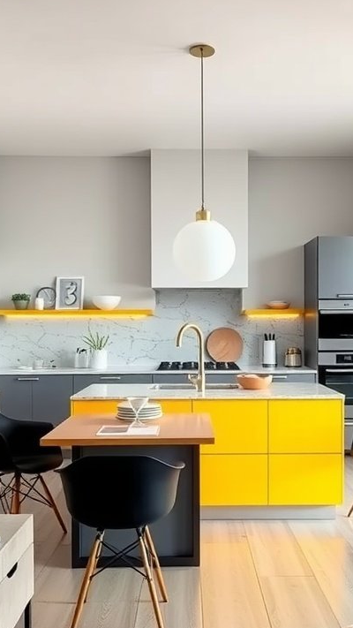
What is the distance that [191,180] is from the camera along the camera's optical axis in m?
6.35

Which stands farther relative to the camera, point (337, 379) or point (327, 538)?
point (337, 379)

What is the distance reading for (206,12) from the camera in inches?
143

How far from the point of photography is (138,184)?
6.73 meters

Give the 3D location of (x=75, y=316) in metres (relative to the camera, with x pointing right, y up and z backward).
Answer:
(-0.98, -0.03, -6.66)

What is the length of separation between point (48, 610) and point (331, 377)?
381cm

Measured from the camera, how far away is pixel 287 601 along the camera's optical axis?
2940 mm

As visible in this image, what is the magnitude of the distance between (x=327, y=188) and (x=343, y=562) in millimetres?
4204

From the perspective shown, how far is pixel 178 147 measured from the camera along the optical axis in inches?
250

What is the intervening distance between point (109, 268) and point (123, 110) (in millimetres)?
1790

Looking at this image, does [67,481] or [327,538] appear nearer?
[67,481]

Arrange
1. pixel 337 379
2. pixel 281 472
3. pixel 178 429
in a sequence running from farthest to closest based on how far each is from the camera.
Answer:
pixel 337 379 > pixel 281 472 > pixel 178 429

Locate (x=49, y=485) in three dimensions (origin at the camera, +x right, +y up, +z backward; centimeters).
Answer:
(-100, -135, -531)

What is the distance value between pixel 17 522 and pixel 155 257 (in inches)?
165

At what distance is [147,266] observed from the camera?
669 centimetres

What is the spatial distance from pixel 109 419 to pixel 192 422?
1.68 feet

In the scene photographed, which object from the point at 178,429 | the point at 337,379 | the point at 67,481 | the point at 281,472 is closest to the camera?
the point at 67,481

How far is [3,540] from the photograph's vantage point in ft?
6.85

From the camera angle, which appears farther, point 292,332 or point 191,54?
point 292,332

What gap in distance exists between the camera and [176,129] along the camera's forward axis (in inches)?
228

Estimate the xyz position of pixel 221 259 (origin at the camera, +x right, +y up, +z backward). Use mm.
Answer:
(245, 291, -3655)

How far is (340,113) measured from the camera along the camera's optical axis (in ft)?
17.5

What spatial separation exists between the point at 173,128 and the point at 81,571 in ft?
12.3
